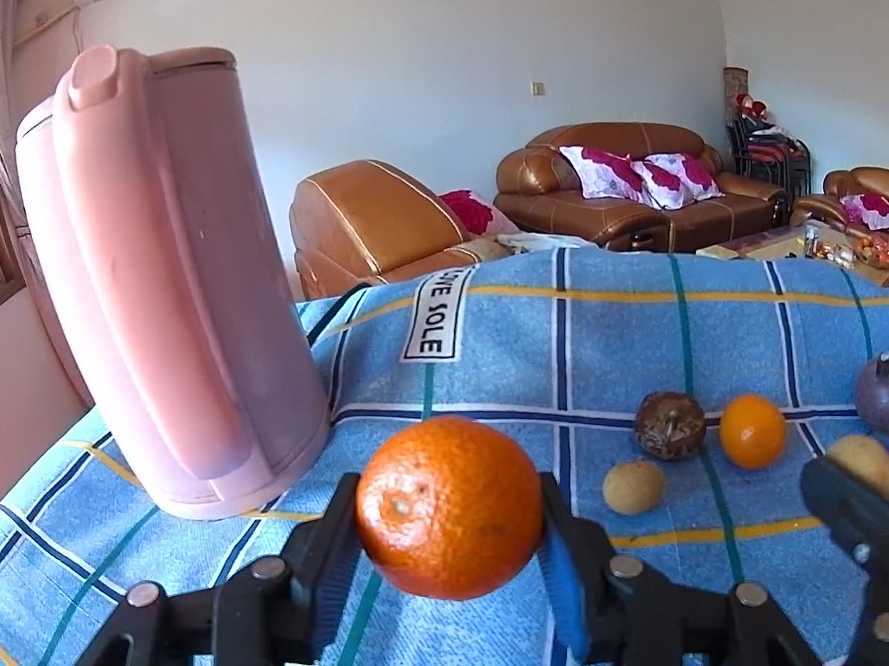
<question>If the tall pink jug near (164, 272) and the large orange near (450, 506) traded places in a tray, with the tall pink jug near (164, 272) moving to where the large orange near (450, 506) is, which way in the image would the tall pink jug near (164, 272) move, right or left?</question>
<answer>right</answer>
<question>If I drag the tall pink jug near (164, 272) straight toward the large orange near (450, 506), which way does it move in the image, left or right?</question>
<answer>right</answer>
